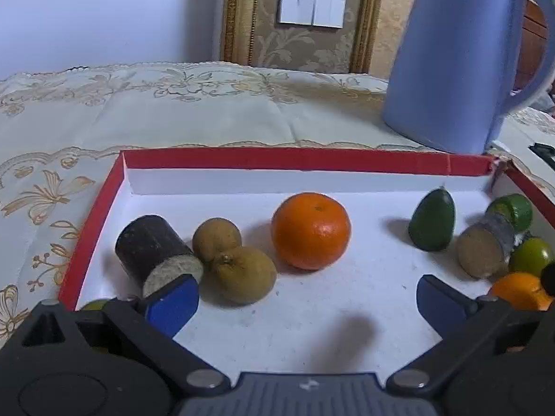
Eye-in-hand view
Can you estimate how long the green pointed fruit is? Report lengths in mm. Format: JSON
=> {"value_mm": 42}
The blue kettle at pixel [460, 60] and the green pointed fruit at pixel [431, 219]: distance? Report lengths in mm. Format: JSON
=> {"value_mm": 209}
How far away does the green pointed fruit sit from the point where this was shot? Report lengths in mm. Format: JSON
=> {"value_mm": 215}
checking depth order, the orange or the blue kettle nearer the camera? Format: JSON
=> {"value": "orange"}
